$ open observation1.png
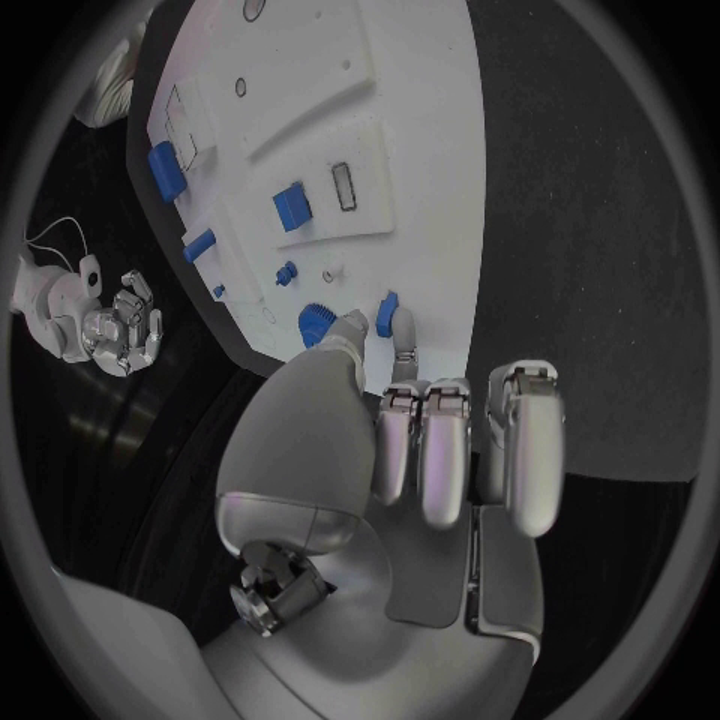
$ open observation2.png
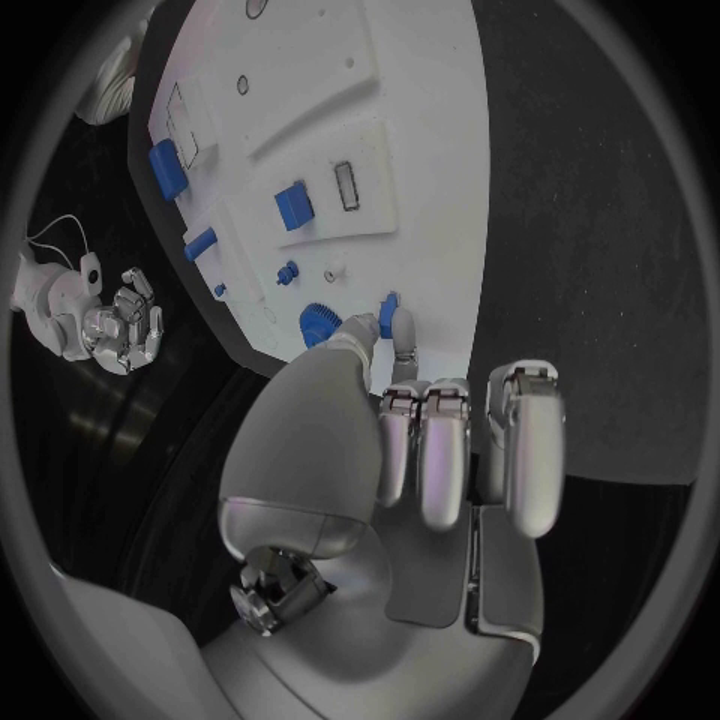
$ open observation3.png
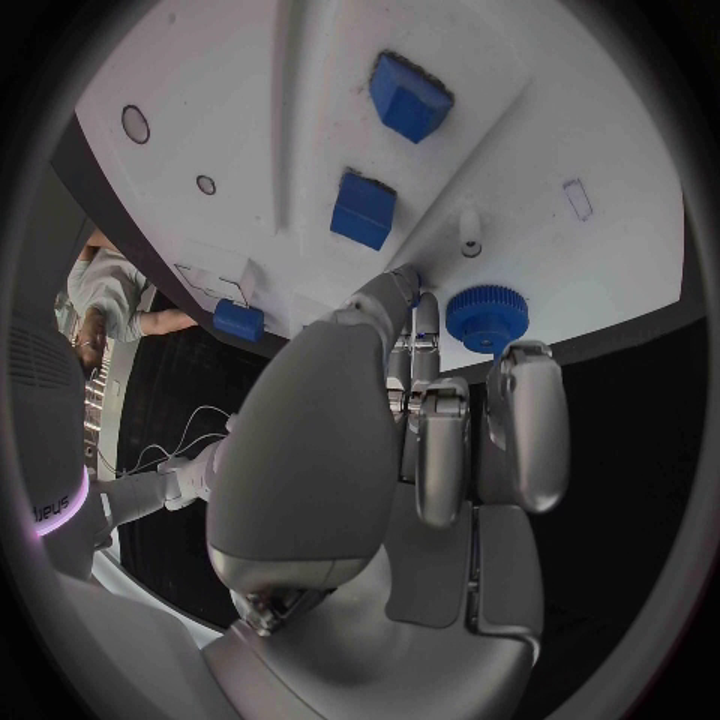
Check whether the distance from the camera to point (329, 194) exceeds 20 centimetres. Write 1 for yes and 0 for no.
0
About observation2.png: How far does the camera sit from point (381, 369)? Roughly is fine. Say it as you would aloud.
Twenty-one centimetres
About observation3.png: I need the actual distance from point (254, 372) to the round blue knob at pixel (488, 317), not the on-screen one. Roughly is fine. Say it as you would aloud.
One hundred thirty-two centimetres
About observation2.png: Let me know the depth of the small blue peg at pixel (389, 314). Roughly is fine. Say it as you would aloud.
Thirteen centimetres
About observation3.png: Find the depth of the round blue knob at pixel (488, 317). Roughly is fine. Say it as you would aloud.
Eleven centimetres
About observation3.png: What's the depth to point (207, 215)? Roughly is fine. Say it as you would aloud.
Nine centimetres
